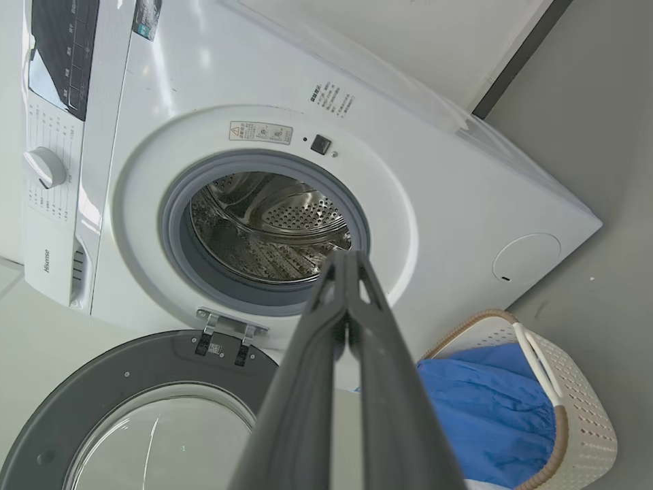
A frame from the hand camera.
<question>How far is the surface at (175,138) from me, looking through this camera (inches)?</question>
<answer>~17.5 inches</answer>
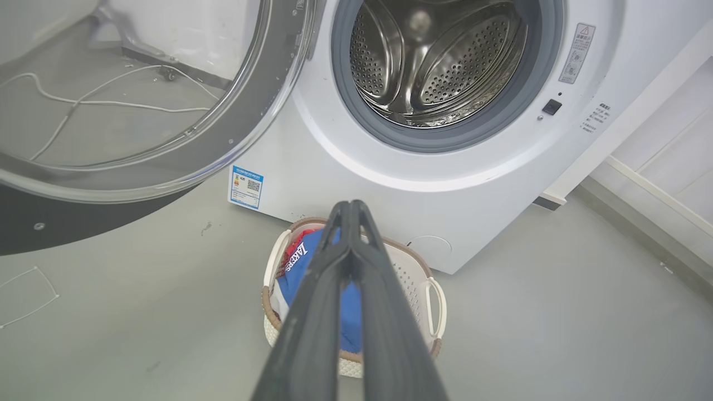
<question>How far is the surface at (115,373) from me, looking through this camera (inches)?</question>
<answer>~15.4 inches</answer>
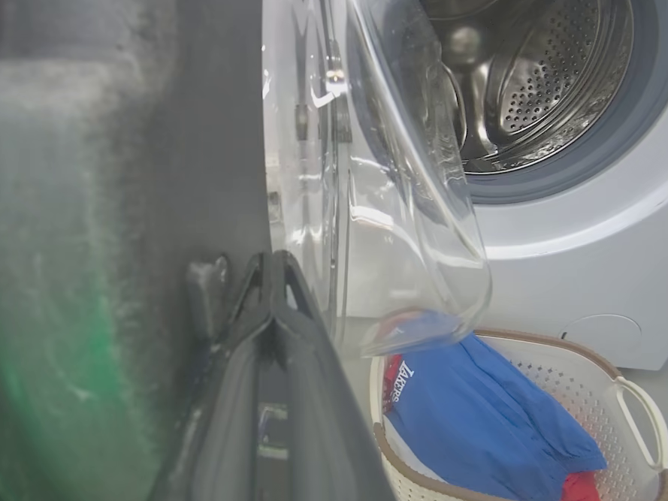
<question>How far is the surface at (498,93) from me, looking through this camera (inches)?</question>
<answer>~31.7 inches</answer>
